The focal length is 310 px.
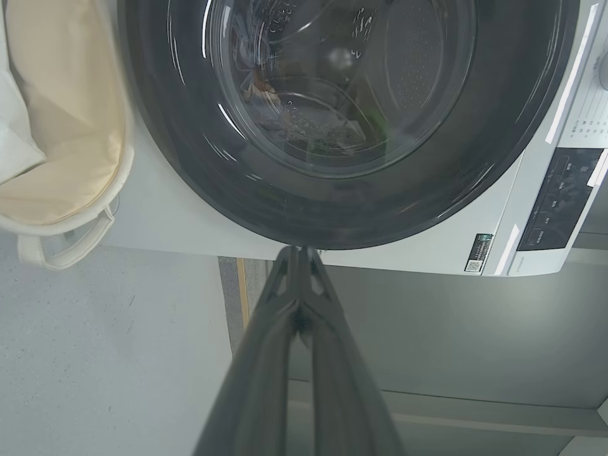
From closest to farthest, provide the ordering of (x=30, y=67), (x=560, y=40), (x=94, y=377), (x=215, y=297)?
(x=560, y=40)
(x=30, y=67)
(x=94, y=377)
(x=215, y=297)

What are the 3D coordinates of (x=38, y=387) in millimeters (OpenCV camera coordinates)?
(-472, 283, 534)

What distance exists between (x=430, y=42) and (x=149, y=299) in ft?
2.941

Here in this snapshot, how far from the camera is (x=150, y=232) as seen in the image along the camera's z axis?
52.0 cm

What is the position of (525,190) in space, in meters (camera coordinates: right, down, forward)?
(0.304, -0.050, 0.408)

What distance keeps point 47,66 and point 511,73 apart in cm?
54.9

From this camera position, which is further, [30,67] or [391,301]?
[391,301]

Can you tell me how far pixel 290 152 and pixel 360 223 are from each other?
0.143 m

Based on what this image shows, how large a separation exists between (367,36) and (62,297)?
0.688 meters

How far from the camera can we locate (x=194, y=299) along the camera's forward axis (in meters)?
1.178

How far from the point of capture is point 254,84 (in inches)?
16.87

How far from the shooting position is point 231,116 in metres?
0.424

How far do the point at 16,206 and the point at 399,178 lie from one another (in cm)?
42.2

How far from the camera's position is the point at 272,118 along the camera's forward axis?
44.0cm

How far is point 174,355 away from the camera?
1.053 m

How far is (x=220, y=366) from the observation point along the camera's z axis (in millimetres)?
1527

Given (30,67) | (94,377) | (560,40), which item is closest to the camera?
(560,40)

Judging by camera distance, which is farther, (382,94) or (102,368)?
(102,368)

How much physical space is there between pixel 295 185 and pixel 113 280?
21.88 inches

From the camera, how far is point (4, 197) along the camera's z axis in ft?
0.976

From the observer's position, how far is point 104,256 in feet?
2.252

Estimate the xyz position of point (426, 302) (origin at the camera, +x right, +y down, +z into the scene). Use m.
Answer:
(0.602, 0.367, 1.502)

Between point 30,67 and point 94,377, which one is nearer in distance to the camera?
point 30,67
